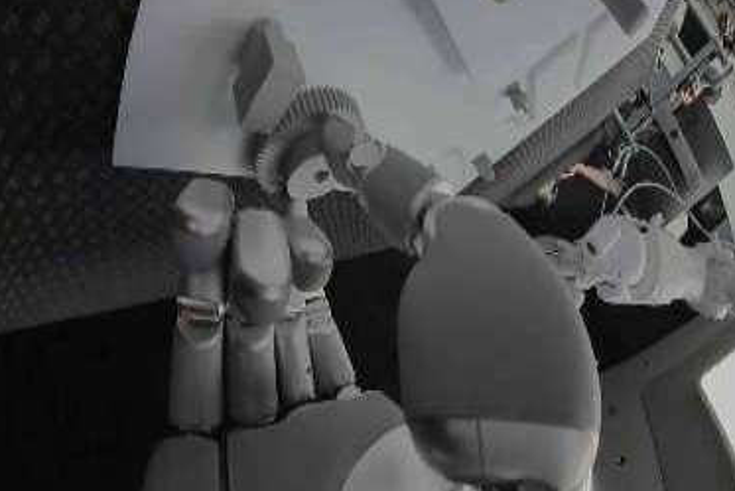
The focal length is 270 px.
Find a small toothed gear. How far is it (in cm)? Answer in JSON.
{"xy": [308, 113], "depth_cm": 10.9}
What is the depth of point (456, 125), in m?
0.199
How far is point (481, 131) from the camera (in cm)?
23.2
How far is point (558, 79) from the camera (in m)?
0.191
